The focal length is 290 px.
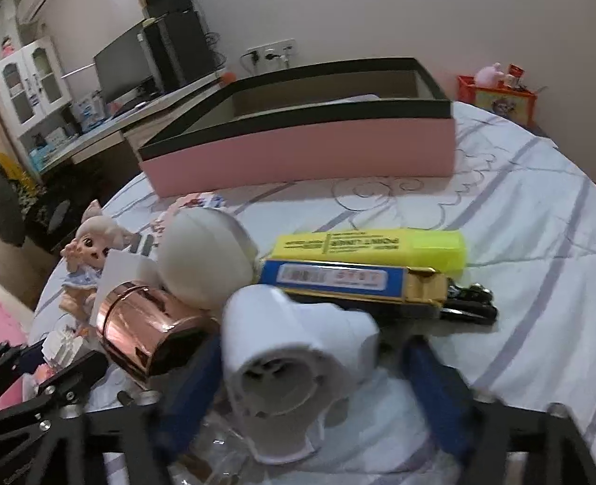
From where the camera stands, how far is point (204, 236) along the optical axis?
10.9cm

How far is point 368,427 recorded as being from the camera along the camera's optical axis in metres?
0.087

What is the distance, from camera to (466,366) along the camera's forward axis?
0.301 feet

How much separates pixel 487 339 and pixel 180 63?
136.0 cm

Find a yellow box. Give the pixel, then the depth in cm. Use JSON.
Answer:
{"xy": [371, 243], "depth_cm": 13.9}

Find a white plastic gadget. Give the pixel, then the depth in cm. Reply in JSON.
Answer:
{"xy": [291, 357], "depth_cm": 8.0}

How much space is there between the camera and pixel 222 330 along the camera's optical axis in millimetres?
97

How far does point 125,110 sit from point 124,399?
172.4cm

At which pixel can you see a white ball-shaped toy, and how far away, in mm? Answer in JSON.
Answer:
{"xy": [206, 262], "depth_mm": 107}

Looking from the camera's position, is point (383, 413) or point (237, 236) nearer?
point (383, 413)

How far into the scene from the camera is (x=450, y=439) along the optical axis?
0.057m

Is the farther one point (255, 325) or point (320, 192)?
point (320, 192)

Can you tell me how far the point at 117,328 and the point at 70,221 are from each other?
6.137ft

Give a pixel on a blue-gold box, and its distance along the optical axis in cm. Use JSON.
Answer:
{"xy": [352, 281], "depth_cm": 10.6}

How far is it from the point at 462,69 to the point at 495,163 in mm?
1218

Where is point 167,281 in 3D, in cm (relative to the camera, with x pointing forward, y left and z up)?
(11.2, 5.5, -1.5)

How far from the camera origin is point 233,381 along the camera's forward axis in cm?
7.9

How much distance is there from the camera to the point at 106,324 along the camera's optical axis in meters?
0.103

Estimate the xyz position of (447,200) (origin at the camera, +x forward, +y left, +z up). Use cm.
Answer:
(16.7, -9.5, 2.9)

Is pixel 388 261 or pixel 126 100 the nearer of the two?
pixel 388 261

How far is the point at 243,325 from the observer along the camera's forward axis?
0.088m
